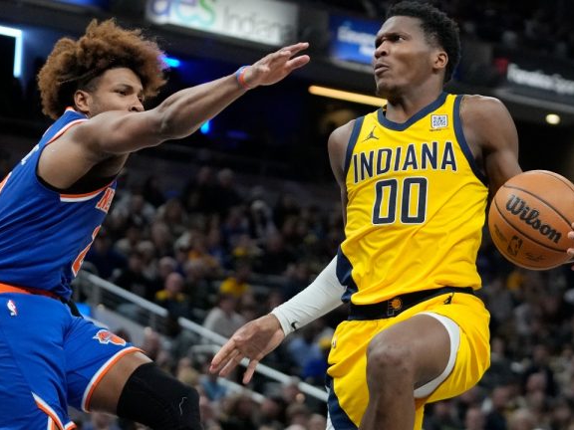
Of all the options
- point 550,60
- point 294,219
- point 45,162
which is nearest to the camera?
point 45,162

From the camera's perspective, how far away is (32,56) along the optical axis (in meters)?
20.5

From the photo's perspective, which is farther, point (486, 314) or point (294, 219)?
point (294, 219)

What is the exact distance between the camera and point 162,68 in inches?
227

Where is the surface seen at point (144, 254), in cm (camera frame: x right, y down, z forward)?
(-161, 45, 1397)

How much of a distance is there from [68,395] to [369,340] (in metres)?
1.30

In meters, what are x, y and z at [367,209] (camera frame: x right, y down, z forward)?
(0.36, -0.02, 5.54)

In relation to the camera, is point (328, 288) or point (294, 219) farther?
point (294, 219)

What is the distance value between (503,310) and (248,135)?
722 cm

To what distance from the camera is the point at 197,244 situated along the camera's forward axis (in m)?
15.0

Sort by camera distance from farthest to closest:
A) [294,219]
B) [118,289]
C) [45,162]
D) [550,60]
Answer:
[550,60], [294,219], [118,289], [45,162]

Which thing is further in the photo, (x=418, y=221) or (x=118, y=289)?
(x=118, y=289)

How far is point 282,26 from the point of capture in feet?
63.3

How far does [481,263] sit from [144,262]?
301 inches

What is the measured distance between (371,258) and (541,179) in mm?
815

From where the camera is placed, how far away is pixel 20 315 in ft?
16.3

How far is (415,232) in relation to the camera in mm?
5357

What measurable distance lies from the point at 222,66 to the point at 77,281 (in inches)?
428

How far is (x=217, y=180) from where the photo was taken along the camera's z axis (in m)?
17.8

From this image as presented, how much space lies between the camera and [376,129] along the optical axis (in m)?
5.65

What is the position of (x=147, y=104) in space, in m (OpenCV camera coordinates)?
(-1.65, -1.32, 14.62)

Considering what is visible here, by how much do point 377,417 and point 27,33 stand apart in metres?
16.9

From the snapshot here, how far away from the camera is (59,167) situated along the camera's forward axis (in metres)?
5.00
